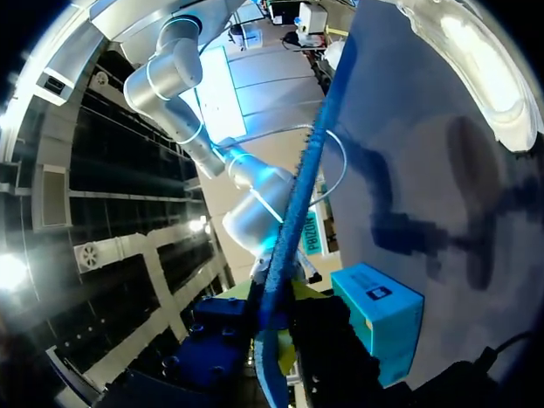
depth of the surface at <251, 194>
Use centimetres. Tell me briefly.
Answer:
From the viewpoint of this photo, the surface at <251, 194> is 38 cm away.
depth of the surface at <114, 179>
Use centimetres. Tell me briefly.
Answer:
From the viewpoint of this photo, the surface at <114, 179> is 344 cm away.
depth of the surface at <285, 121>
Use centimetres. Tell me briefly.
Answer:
From the viewpoint of this photo, the surface at <285, 121> is 207 cm away.
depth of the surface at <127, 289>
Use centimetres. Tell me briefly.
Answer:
From the viewpoint of this photo, the surface at <127, 289> is 320 cm away.
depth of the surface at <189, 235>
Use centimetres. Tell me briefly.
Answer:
From the viewpoint of this photo, the surface at <189, 235> is 601 cm away.
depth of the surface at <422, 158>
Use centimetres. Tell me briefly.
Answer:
From the viewpoint of this photo, the surface at <422, 158> is 24 cm away.
